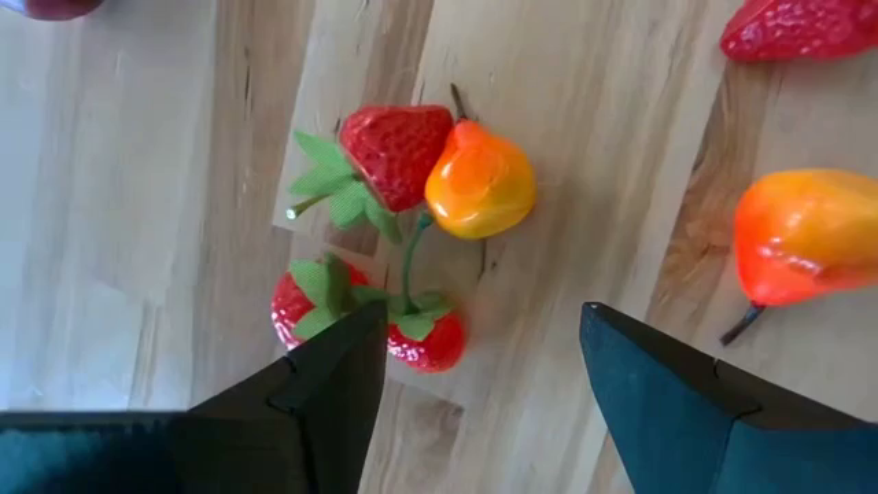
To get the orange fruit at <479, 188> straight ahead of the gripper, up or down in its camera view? Up.
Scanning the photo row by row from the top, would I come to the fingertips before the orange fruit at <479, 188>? No.
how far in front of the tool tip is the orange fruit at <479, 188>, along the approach 1.5 centimeters.
